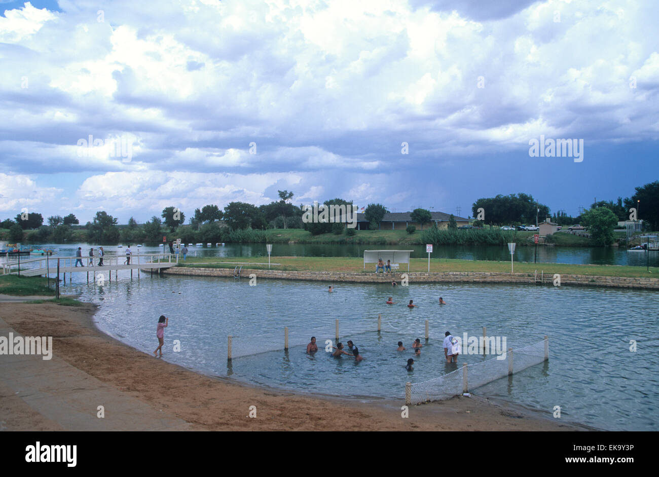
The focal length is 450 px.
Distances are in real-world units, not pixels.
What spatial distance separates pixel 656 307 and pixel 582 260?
4658cm

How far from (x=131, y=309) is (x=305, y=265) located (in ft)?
79.5

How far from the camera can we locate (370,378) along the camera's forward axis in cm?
1681

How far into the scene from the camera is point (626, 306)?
101 ft

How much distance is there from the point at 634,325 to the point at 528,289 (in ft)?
46.6

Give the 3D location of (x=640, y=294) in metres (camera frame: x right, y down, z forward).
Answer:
(24.47, 4.43, 35.44)

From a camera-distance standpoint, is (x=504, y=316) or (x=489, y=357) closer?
(x=489, y=357)

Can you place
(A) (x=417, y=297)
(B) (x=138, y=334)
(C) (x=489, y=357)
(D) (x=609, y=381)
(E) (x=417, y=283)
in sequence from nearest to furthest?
(D) (x=609, y=381) < (C) (x=489, y=357) < (B) (x=138, y=334) < (A) (x=417, y=297) < (E) (x=417, y=283)

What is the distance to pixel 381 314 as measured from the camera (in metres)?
29.4

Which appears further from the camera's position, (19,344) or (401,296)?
(401,296)

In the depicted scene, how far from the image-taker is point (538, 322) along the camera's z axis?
86.3 ft

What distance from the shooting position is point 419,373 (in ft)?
57.4

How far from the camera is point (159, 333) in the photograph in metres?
20.0

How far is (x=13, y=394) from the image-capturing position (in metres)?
12.2

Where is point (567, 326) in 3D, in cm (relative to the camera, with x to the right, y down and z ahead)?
(1329, 490, 2516)

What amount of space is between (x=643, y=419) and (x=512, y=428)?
445 centimetres

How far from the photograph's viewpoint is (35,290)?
33.2 metres

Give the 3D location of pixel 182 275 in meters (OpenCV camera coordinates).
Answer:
(-17.19, 4.33, 52.75)

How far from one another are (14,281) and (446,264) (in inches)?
1653

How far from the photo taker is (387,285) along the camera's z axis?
43.2m

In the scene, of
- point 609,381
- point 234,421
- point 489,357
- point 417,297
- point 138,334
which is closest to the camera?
point 234,421

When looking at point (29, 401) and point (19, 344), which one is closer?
point (29, 401)
